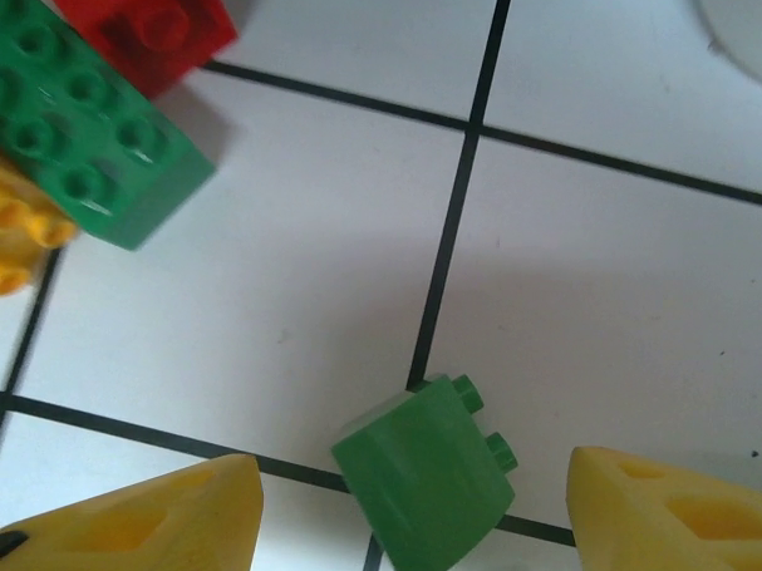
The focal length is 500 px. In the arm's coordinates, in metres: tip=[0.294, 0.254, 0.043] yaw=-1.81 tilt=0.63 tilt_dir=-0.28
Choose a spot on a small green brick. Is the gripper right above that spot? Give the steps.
Small green brick: pixel (427, 491)
Spot straight below the gripper: (411, 474)
Gap right in the picture ≈ 0.004 m
Gap up in the picture ≈ -0.003 m
Picture right, in the arm's axes = (cos(yaw), sin(yaw)) = (cos(-1.81), sin(-1.81)) = (-0.237, -0.972)
Picture up, in the arm's axes = (-sin(yaw), cos(yaw)) = (0.972, -0.237)
Move = gap right × picture right + gap up × picture up = 0.004 × (-0.237, -0.972) + (-0.003) × (0.972, -0.237) = (-0.004, -0.003) m
Target = tip + move = (0.294, 0.254) + (-0.004, -0.003) = (0.290, 0.251) m
Distance to move = √((-0.004)² + (-0.003)²) = 0.005 m
Lined up (within 0.02 m)? 0.005 < 0.02, so yes
